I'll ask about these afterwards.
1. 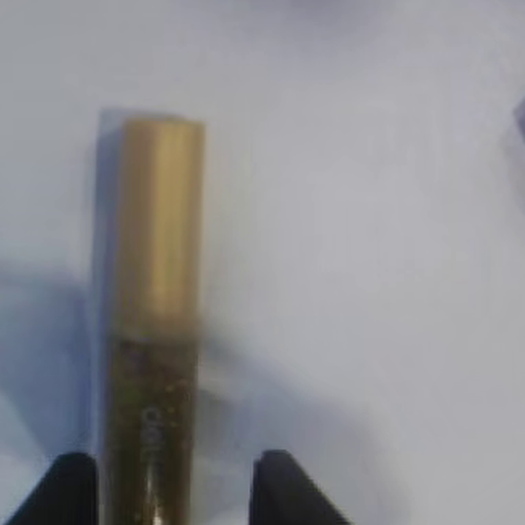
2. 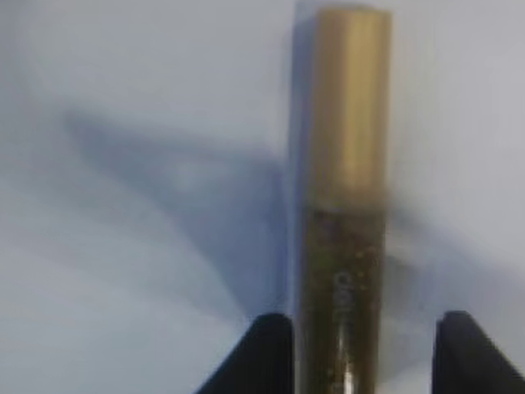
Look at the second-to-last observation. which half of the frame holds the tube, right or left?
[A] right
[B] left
[B] left
